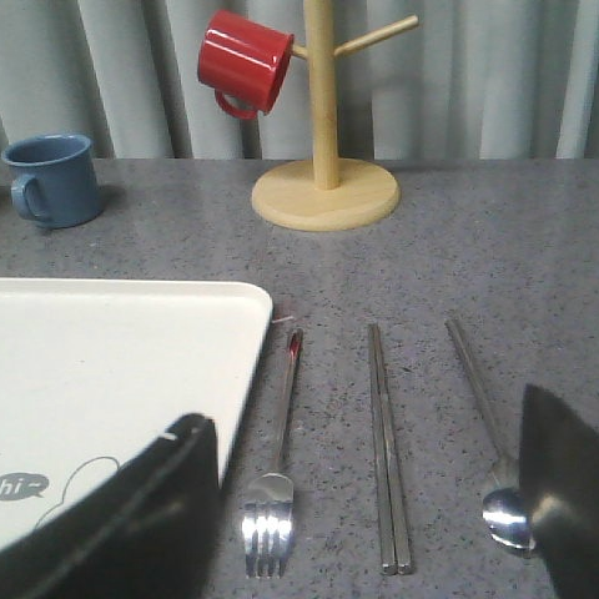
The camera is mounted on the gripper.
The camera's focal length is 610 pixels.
In order to align with the fork @ (x=268, y=498), should the arm translate left or right?
Answer:
Left.
What is the remaining forward travel for the fingers to reach the fork @ (x=268, y=498)?
Answer:
Roughly 0.157 meters.
